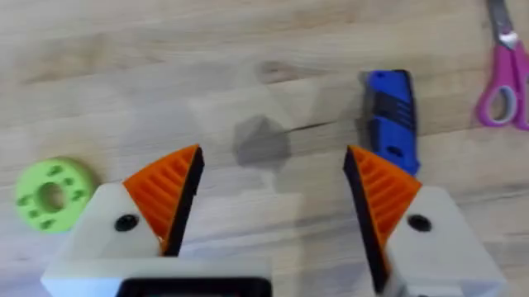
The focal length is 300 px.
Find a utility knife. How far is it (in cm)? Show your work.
Pixel: (389, 115)
Opposite edges: (369, 124), (416, 121)
Apparent size = √((416 - 369)² + (124 - 121)²) = 47 px
True size ≈ 5.0 cm
Depth = focal length · true size / apparent size = 300 · 5.0 / 47 = 31.9 cm
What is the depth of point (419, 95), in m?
0.366
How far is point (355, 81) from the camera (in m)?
0.367
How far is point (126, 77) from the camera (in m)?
0.371
